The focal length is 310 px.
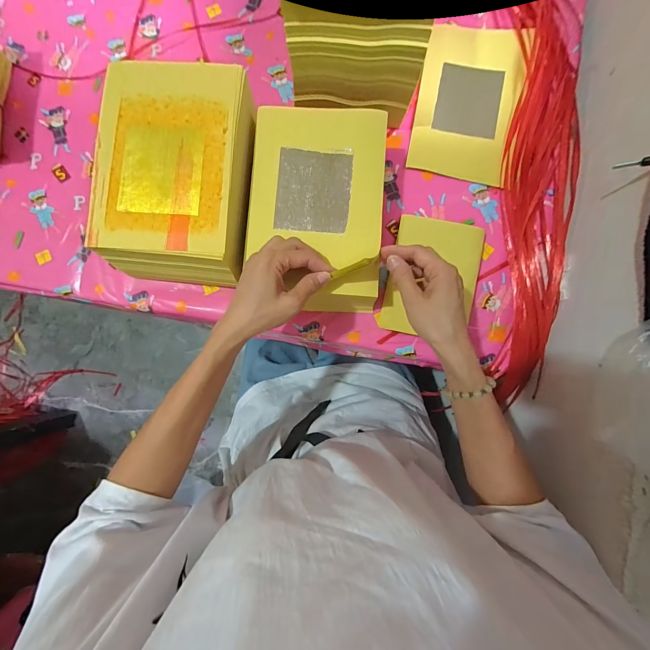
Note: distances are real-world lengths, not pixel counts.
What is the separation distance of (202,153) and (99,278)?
24.4 centimetres

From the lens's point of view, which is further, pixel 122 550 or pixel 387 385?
pixel 387 385

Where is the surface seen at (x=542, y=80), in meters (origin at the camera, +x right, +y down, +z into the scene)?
(0.303, -0.342, 0.430)

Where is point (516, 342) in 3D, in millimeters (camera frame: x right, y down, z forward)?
(257, 24, 413)

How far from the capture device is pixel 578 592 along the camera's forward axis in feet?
0.774

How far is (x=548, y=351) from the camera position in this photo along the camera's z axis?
421 millimetres

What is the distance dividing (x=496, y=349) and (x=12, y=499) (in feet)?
4.756

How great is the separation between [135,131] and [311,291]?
0.904ft

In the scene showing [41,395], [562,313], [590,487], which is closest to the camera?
[590,487]

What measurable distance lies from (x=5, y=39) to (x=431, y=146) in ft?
2.158

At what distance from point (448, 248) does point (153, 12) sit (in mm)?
568

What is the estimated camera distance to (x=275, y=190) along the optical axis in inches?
14.84

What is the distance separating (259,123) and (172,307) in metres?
0.267

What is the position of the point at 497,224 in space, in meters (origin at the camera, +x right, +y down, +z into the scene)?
(0.243, -0.142, 0.434)

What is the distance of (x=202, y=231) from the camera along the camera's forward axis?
13.55 inches

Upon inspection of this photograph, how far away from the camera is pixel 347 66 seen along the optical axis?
36.5 centimetres

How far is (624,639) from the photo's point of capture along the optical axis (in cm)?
20.0

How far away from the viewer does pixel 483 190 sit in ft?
1.449

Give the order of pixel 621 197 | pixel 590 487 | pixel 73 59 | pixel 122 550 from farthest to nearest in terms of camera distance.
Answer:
pixel 73 59 > pixel 621 197 > pixel 590 487 > pixel 122 550

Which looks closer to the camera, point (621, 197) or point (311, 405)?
point (621, 197)

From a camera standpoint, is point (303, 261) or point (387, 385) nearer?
point (303, 261)

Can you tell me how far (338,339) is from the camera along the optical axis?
0.434 m

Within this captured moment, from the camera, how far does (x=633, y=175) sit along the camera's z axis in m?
0.352
